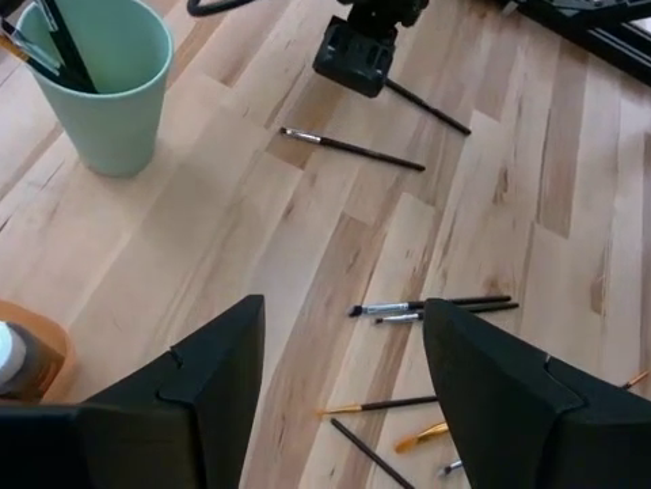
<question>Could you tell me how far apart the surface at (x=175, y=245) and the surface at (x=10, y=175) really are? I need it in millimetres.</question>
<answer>126 millimetres</answer>
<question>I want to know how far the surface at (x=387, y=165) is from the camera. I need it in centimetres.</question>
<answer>41.2 centimetres</answer>
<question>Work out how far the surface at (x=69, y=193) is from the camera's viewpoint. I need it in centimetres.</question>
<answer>31.0 centimetres</answer>
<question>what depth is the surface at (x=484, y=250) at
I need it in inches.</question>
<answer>16.1 inches</answer>
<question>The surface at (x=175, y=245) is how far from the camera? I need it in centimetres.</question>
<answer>32.0 centimetres</answer>
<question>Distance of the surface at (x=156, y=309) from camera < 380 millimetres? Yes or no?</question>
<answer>yes</answer>
